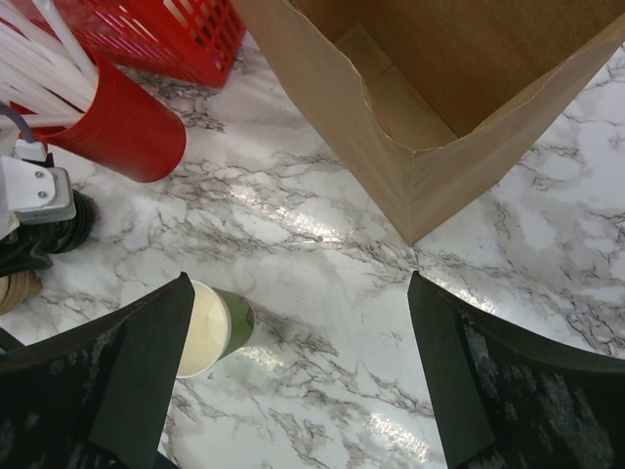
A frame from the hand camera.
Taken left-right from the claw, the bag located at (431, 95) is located 5.3 inches to the right.
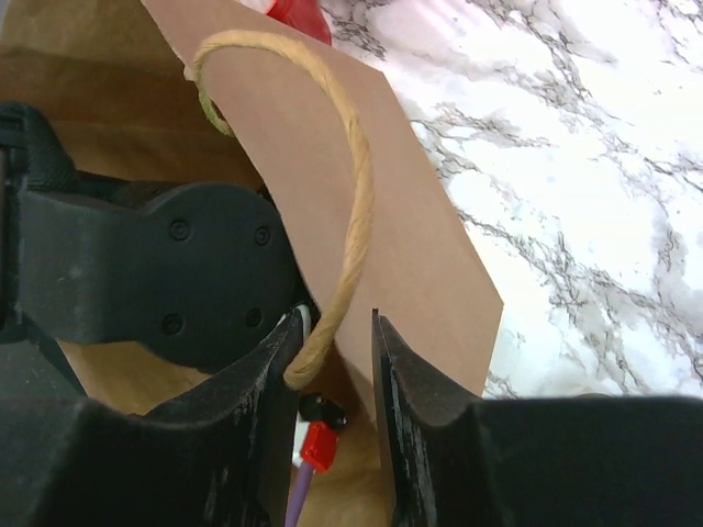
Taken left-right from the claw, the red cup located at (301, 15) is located 1.5 inches to the left.
